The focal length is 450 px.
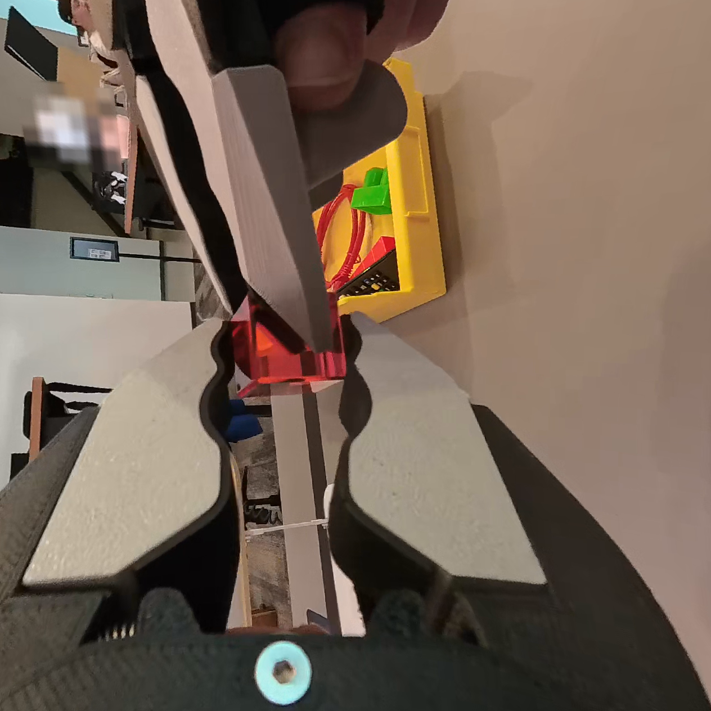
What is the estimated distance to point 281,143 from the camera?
0.10 metres

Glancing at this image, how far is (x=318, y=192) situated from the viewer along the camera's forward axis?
0.16m

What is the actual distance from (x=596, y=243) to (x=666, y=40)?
101 millimetres

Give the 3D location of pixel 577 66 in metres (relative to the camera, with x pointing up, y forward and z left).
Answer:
(0.174, 0.301, -0.127)

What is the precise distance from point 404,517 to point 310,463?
583mm

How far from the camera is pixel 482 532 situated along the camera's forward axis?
7.1 centimetres

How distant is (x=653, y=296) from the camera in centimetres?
26.4

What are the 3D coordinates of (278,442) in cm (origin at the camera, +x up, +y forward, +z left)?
(-14.8, 74.7, 14.2)

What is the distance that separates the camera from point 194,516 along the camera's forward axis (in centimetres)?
6.6

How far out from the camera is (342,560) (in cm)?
7.5

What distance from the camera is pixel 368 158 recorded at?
506 millimetres

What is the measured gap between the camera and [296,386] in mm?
123

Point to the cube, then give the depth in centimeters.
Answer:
[287, 359], 11.3 centimeters
